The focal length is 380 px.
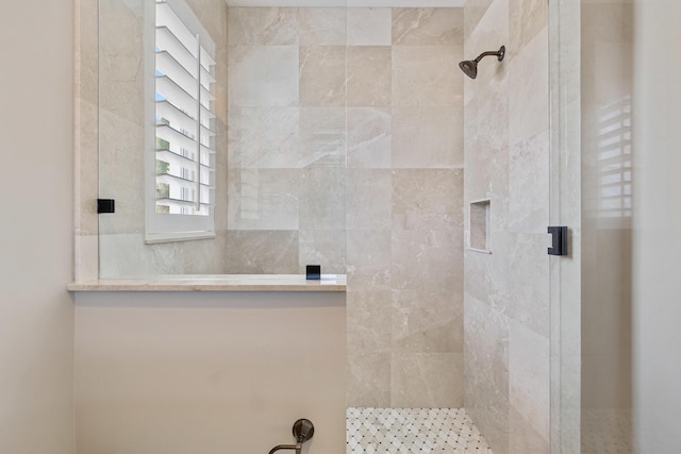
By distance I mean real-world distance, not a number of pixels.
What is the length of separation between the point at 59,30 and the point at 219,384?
1.06m

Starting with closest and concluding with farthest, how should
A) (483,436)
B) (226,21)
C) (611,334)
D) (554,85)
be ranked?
(611,334), (554,85), (226,21), (483,436)

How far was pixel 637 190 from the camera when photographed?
0.83 meters

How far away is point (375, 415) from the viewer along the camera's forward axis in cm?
199

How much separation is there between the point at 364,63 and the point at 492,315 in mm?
1438

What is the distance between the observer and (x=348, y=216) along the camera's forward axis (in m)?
2.06

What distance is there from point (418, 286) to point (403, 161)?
688mm

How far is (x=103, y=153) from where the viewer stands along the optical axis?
1179 millimetres

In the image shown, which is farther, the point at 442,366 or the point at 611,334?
the point at 442,366

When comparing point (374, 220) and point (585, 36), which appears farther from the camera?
point (374, 220)

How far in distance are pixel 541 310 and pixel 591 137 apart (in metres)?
0.58

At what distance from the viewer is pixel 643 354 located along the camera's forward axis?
0.83 meters

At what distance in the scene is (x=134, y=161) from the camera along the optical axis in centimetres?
129

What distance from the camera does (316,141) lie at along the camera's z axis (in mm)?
1347

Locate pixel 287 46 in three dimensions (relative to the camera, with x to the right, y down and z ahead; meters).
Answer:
(-0.20, -0.69, 1.43)

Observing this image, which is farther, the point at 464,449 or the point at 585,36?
the point at 464,449

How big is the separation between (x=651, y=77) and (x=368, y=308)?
157cm

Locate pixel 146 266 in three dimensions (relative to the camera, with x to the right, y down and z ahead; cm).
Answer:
(-63, 13, 122)

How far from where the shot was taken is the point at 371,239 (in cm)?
206

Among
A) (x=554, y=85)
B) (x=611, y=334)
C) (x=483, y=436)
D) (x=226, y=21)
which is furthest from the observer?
(x=483, y=436)

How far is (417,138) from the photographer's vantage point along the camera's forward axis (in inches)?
80.5

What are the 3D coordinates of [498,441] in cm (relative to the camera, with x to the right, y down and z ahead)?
(68, 93, 163)

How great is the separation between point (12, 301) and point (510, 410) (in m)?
1.67
